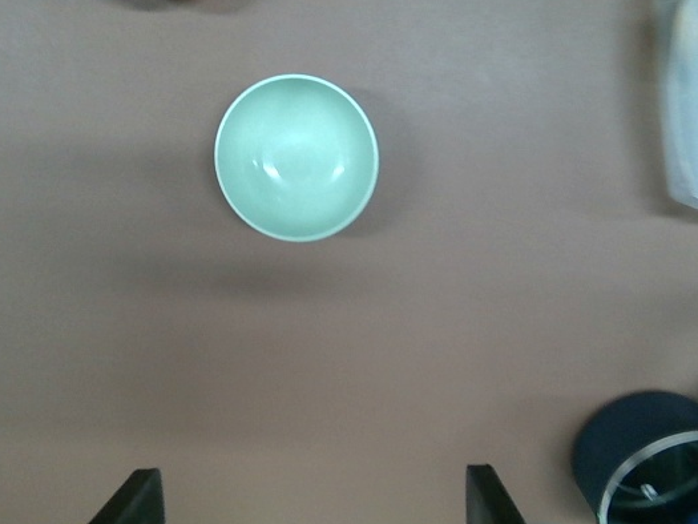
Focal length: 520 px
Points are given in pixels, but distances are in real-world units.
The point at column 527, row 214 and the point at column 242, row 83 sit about 28.7 centimetres from each other.
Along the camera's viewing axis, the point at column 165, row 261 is 50.9 centimetres out.
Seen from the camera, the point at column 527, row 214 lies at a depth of 48.7 centimetres.
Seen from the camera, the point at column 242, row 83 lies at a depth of 46.1 centimetres.
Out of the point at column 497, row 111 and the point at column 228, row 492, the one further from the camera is the point at column 228, row 492.
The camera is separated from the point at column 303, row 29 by 44.6 centimetres.
